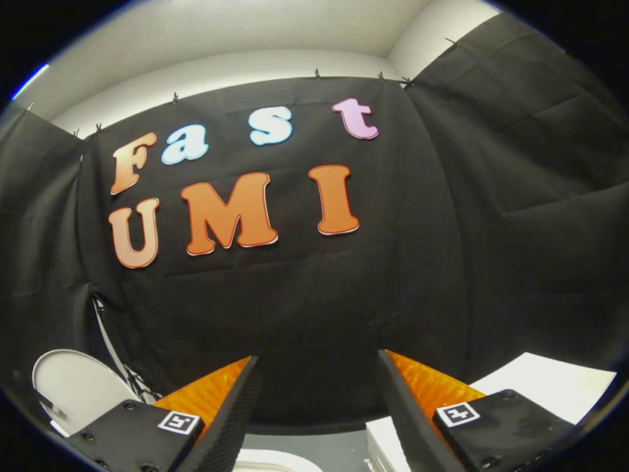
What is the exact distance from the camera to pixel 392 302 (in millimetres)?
965

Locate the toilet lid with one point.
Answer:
(76,389)

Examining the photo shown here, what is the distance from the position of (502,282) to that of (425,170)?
2.119ft

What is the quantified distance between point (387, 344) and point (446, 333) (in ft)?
0.93

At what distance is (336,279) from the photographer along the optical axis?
0.97 meters

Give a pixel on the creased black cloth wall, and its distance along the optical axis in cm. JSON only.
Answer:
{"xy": [505, 227], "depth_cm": 71.4}

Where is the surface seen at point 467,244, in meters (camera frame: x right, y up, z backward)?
(0.654, -0.030, -0.891)

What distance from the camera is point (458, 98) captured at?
0.80m

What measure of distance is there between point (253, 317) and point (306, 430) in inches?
39.30

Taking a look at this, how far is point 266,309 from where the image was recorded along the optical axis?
0.95 m

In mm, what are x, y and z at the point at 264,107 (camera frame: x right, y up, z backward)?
(-250, 743, -1033)

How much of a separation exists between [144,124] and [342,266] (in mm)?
1417

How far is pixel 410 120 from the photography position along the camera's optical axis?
104.1 cm

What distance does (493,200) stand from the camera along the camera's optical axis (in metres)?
0.76

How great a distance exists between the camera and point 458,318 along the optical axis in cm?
88.9

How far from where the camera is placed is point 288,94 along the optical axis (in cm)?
105.3
